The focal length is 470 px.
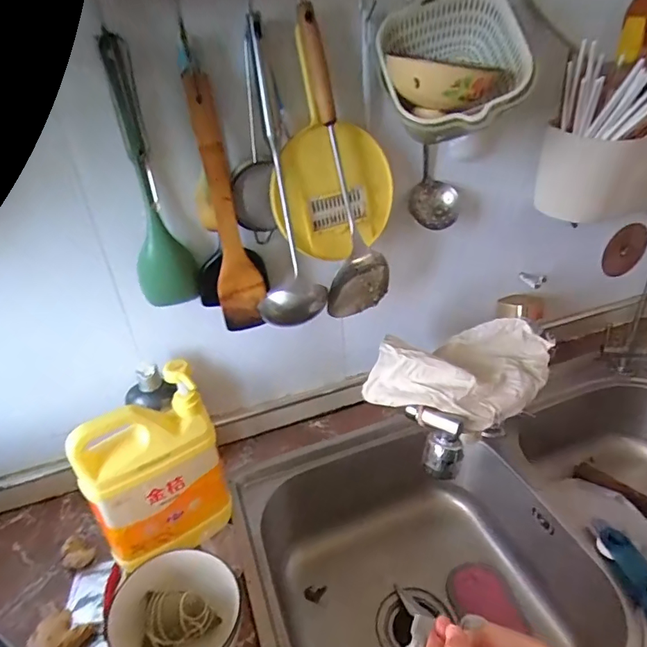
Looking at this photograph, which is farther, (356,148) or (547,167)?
(547,167)

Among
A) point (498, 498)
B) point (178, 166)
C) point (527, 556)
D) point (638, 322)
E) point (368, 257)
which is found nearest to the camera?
point (178, 166)

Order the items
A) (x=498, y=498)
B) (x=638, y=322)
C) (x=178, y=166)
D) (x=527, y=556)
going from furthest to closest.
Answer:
(x=638, y=322), (x=498, y=498), (x=527, y=556), (x=178, y=166)

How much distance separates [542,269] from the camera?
3.116 feet

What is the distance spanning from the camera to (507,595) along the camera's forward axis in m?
0.69

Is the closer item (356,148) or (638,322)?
(356,148)

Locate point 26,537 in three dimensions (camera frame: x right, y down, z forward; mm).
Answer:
(-412, 297, 647)

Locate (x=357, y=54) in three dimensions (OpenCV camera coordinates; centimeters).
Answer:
(4.1, -32.9, 56.9)

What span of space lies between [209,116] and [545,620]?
77.9 centimetres

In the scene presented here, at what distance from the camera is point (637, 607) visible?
521 mm

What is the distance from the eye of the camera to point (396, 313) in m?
0.80

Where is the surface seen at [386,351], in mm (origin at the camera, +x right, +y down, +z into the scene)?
(80, 36, 594)

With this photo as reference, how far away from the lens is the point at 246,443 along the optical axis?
754 mm

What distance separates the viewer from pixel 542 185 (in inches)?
27.45

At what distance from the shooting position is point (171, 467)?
52.5 cm

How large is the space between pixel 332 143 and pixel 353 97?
102 millimetres

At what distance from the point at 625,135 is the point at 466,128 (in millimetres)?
247

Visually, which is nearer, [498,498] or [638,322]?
[498,498]

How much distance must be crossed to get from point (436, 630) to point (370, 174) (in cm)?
48.5

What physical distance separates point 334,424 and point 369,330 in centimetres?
17.7

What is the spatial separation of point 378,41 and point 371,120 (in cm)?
9.7

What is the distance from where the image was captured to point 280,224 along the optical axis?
1.807ft

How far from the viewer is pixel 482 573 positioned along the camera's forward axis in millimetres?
714
